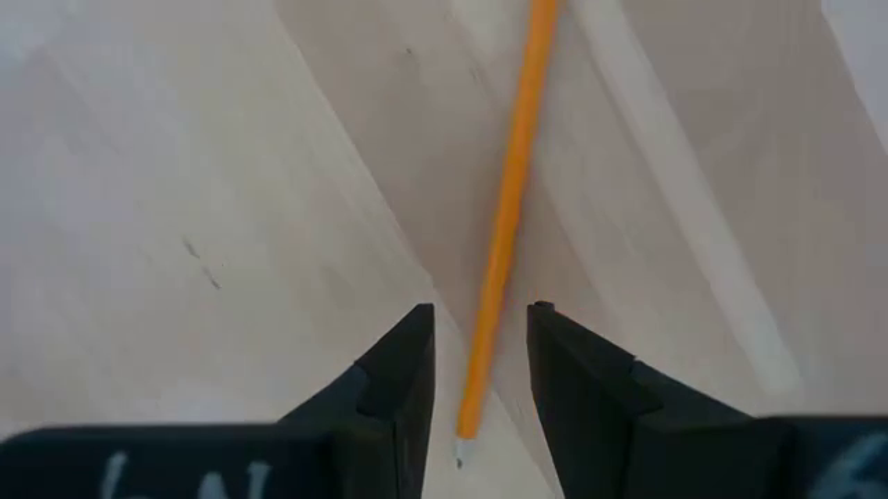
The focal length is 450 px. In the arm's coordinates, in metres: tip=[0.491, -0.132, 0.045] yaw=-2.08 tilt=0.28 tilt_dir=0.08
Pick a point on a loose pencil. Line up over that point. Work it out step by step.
Loose pencil: pixel (507, 223)
Spot straight below the gripper: (498, 285)
Offset right in the image: about 0.002 m
Offset up in the image: about 0.022 m
Image right, in the arm's axes = (cos(yaw), sin(yaw)) = (cos(-2.08), sin(-2.08)) = (-0.487, -0.873)
Image up, in the arm's axes = (-sin(yaw), cos(yaw)) = (0.873, -0.487)
Move = offset right * image right + offset up * image up = 0.002 * (-0.487, -0.873) + 0.022 * (0.873, -0.487) = (0.018, -0.012) m
Goal = tip + move = (0.491, -0.132) + (0.018, -0.012) = (0.509, -0.144) m
Length of the move = sqrt(0.018^2 + (-0.012)^2) = 0.022 m
Already lined up (within 0.02 m)? 0.022 >= 0.02, so no
